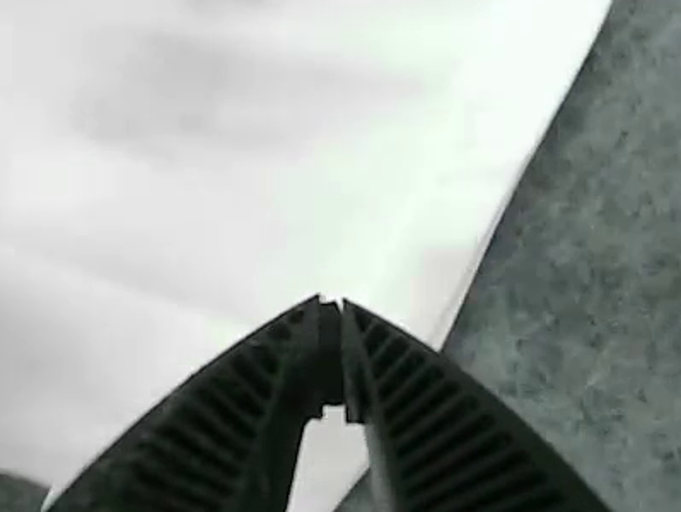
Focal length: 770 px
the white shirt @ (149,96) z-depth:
0.171 metres
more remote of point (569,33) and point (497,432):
Point (569,33)
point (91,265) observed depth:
0.179 metres
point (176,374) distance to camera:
0.187 metres
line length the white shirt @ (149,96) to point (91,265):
0.041 metres
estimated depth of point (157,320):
0.183 metres
